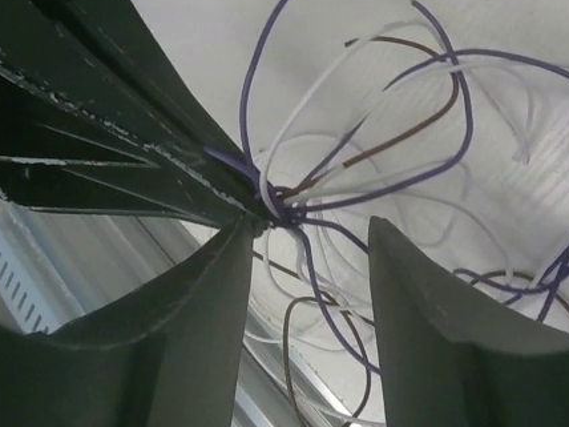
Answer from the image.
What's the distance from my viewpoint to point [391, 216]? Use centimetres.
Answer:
24.7 centimetres
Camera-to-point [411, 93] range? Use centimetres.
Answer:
23.9 centimetres
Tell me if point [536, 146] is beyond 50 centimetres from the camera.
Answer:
No
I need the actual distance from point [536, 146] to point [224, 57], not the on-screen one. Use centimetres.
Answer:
17.4 centimetres
